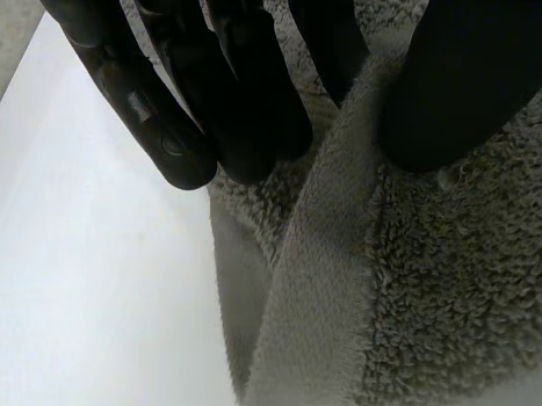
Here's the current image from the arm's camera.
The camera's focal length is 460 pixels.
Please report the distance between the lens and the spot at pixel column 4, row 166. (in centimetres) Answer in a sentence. Along the camera's viewing axis, the spot at pixel column 4, row 166 is 44.6 centimetres out.
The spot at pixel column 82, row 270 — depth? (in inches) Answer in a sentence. From the lens, the spot at pixel column 82, row 270 is about 12.6 inches away.
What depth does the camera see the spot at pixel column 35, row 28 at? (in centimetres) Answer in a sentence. Seen from the camera, the spot at pixel column 35, row 28 lies at a depth of 51.1 centimetres.
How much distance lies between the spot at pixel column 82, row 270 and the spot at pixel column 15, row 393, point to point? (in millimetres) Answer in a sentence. The vector from the spot at pixel column 82, row 270 to the spot at pixel column 15, row 393 has a length of 92 millimetres.
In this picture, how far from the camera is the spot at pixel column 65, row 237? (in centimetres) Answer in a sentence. Relative to the camera, the spot at pixel column 65, row 237 sits at a depth of 34.4 centimetres.
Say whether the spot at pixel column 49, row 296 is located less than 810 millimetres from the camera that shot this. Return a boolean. true
